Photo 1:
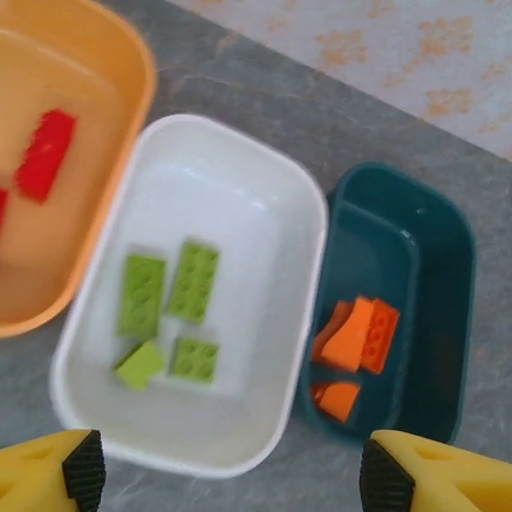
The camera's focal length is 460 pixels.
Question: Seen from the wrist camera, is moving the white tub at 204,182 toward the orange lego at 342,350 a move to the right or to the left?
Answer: right

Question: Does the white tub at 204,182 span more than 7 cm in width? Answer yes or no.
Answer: yes

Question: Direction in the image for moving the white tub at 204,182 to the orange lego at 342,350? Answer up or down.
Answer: down

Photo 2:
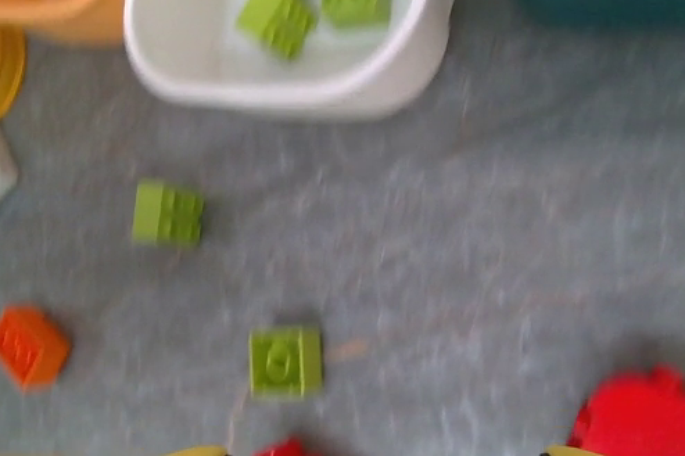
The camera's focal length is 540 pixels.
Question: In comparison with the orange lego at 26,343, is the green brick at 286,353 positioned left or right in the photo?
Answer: right

